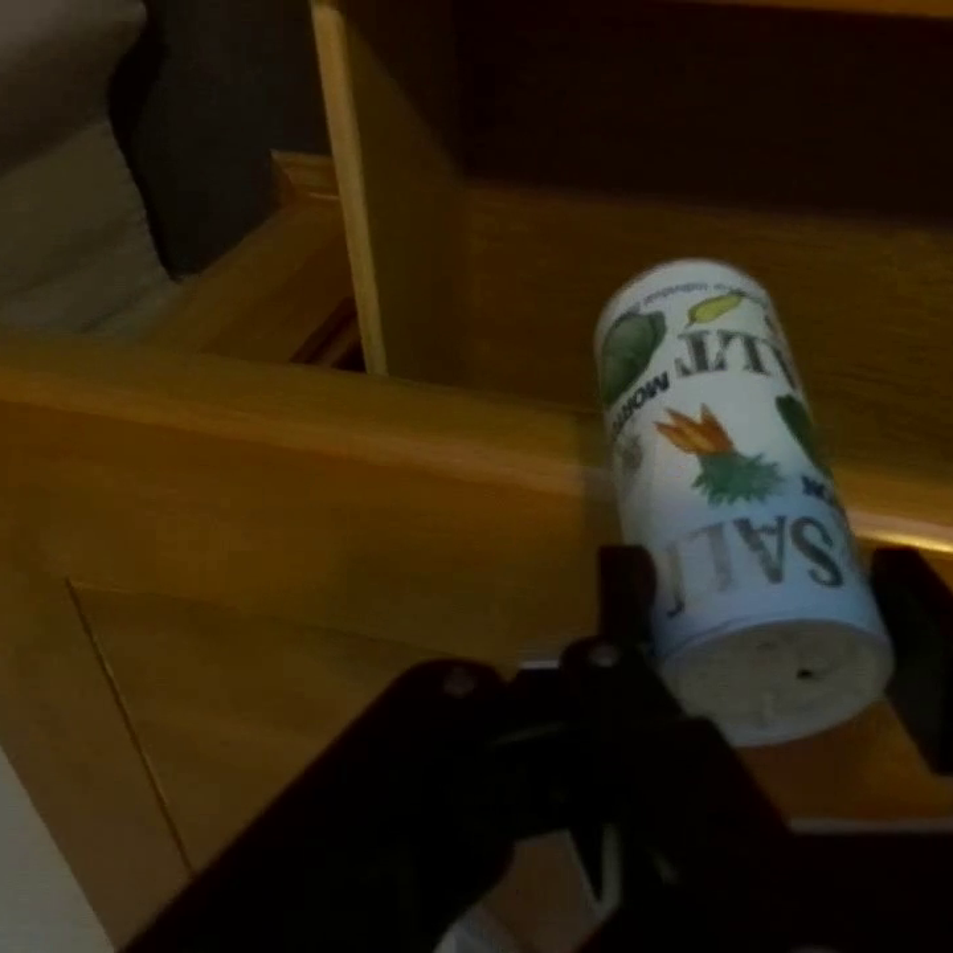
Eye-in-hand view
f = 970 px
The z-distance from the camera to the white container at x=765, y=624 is 15 centimeters.
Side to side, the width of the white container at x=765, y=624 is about 4 centimeters.
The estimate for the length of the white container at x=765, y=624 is 10 centimeters.
